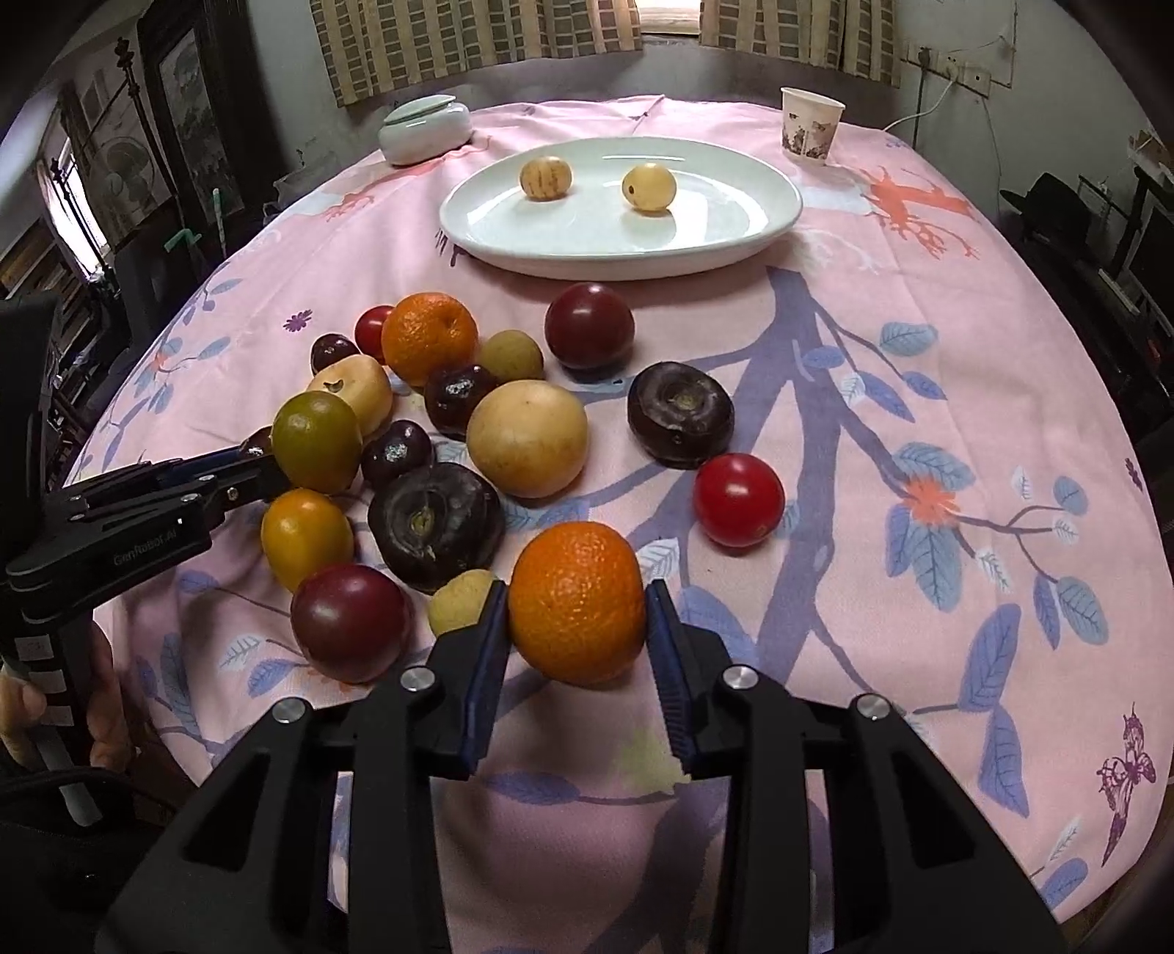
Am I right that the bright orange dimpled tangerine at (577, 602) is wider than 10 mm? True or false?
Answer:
true
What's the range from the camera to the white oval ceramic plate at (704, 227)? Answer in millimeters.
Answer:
264 mm
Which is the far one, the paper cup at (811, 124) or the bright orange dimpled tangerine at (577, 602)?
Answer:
the paper cup
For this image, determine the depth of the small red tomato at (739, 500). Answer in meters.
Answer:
0.136 m
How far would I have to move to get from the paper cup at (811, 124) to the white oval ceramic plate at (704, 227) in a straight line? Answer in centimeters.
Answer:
26.1 cm
